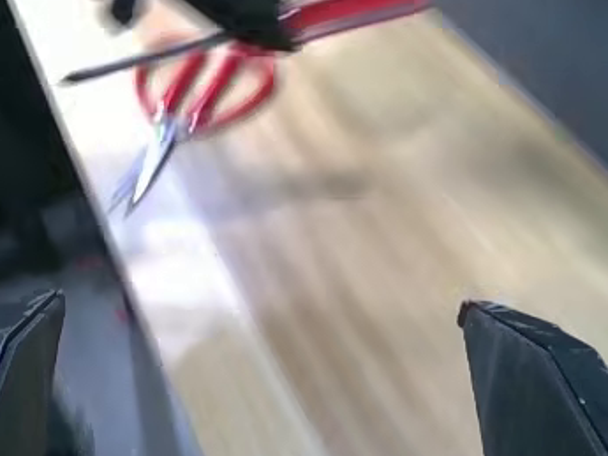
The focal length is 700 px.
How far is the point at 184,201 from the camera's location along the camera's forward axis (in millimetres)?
419

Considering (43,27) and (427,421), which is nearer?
(427,421)

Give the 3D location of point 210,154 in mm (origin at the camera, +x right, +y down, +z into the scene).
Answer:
(-60, -47, 445)

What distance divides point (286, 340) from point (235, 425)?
0.053m

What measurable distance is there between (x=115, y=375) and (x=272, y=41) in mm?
783

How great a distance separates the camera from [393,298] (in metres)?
0.380

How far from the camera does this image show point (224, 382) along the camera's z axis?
13.54 inches

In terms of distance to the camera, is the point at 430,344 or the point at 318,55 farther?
the point at 318,55

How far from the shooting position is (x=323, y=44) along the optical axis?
1.705ft

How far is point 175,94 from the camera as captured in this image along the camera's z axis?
47.7cm

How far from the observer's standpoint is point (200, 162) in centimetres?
44.0

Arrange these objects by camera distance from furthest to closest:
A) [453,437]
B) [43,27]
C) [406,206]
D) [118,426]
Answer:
1. [118,426]
2. [43,27]
3. [406,206]
4. [453,437]

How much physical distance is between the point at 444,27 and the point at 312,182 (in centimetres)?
18.3

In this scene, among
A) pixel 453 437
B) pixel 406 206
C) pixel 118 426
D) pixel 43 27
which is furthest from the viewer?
pixel 118 426

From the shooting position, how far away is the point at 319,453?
0.323m

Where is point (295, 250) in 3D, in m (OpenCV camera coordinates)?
(-0.006, 0.013, 0.398)

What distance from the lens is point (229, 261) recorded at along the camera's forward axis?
1.286 feet

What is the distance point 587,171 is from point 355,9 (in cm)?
19.6

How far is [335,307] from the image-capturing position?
0.375m

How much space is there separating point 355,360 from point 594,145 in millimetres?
209

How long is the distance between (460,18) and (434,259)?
0.215m

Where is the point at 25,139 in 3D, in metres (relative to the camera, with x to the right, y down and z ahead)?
(-0.442, -0.141, 1.074)

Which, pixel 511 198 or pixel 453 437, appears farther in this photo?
pixel 511 198
